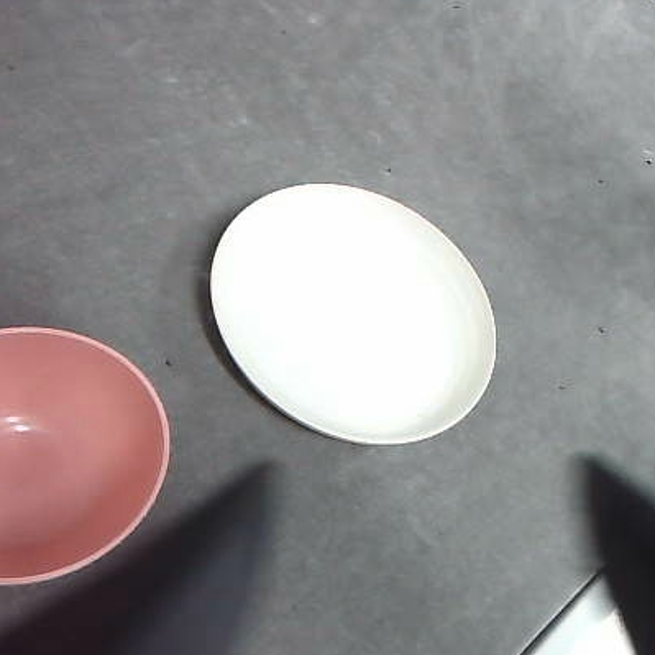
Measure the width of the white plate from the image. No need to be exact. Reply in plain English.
The width of the white plate is 199 mm.
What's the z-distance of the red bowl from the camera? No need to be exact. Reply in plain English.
The estimated depth of the red bowl from the camera is 381 mm.
